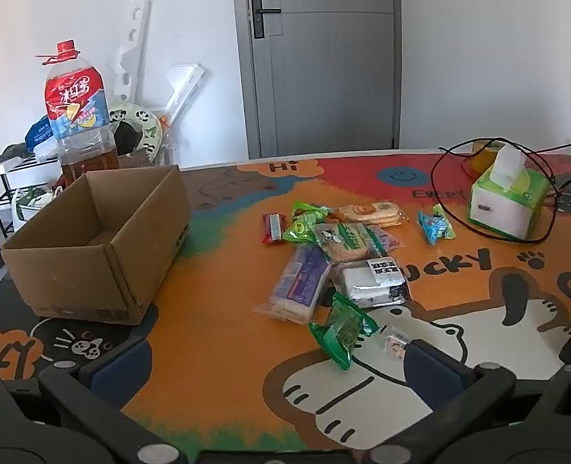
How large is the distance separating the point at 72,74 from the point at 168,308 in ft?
1.401

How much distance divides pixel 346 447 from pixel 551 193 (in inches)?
23.69

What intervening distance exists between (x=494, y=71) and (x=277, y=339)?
125.5 cm

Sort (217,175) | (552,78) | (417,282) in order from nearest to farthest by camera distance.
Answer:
(417,282) → (217,175) → (552,78)

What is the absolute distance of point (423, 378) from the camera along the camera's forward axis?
0.110m

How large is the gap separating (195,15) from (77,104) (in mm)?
1523

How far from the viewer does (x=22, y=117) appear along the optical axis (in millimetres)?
1905

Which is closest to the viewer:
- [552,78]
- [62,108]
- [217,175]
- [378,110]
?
[62,108]

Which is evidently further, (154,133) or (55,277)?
(154,133)

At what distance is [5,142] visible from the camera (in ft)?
6.432

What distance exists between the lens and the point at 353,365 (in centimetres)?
33.5

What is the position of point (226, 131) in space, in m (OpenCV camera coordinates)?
(-0.326, -0.558, 2.126)

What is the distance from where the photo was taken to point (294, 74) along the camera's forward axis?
200.8 cm

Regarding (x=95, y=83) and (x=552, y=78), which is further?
(x=552, y=78)

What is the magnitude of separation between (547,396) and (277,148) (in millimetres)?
2214

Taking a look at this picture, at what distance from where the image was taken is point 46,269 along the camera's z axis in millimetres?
346

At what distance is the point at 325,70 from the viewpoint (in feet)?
6.589

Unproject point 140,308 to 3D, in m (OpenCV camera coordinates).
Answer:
(-0.148, 0.077, 0.380)

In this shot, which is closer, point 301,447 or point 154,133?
point 301,447

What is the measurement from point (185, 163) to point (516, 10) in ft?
5.986

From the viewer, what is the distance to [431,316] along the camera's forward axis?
0.379 metres

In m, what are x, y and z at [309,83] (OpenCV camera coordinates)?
(0.131, -0.805, 2.040)

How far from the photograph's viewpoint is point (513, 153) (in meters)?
0.514
